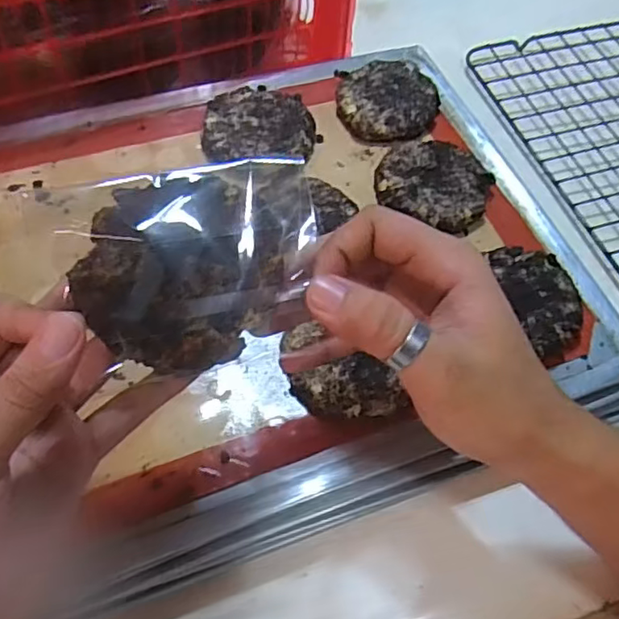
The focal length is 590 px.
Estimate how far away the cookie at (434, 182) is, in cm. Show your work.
Edges: (378, 164), (485, 209)
Real size: about 8.3 cm
Size in pixels = sqrt((485 - 378)^2 + (209 - 164)^2) = 116 px
Distance from the camera = focal length * real size / size in pixels = 590 * 8.3 / 116 = 42.2 cm
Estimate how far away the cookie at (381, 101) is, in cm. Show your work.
Edges: (335, 101), (440, 102)
Real size: about 8.3 cm
Size in pixels = sqrt((440 - 335)^2 + (102 - 101)^2) = 105 px
Distance from the camera = focal length * real size / size in pixels = 590 * 8.3 / 105 = 46.6 cm
